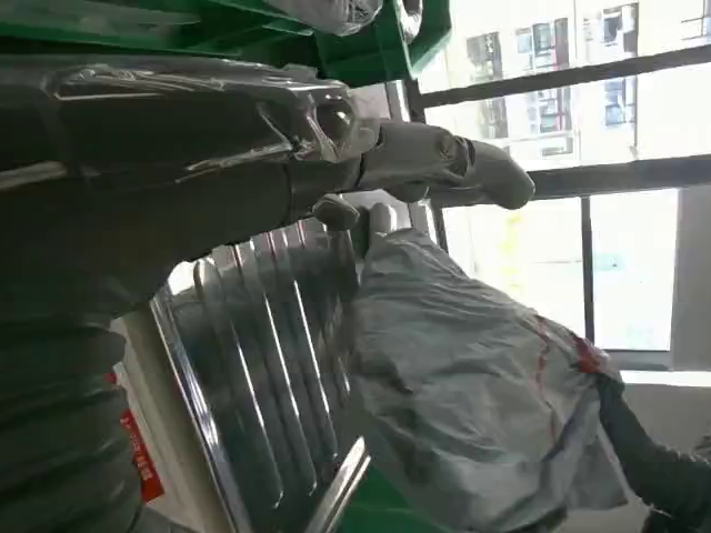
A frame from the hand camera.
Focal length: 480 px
> which is deeper point <208, 510> or point <553, 182>
point <553, 182>
> which is deeper point <317, 400> or point <653, 240>
point <653, 240>
> Find the distance between point <628, 142> and the camera.
approximately 1.83 metres
> Is distance camera to point <622, 279> smaller than 0.9 metres?
nope
> From this vantage point, how far off is point <629, 154>?
approximately 1.84 metres
